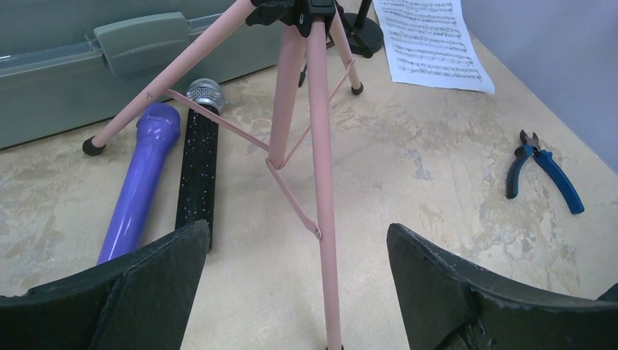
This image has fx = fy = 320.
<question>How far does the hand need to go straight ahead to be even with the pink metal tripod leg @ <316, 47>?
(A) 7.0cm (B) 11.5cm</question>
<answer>(B) 11.5cm</answer>
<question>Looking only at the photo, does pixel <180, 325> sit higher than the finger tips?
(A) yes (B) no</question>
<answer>(B) no</answer>
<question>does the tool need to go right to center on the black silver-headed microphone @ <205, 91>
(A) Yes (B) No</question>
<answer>(B) No</answer>
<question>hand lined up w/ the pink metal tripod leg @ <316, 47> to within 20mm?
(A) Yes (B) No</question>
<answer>(B) No</answer>
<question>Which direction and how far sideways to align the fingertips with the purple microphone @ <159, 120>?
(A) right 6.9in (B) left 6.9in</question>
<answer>(B) left 6.9in</answer>
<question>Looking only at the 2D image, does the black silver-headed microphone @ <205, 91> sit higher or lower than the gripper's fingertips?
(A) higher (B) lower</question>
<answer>(A) higher</answer>
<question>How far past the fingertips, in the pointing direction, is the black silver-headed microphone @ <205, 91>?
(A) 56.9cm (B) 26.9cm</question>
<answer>(B) 26.9cm</answer>
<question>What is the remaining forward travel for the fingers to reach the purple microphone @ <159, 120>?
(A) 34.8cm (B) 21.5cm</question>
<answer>(B) 21.5cm</answer>
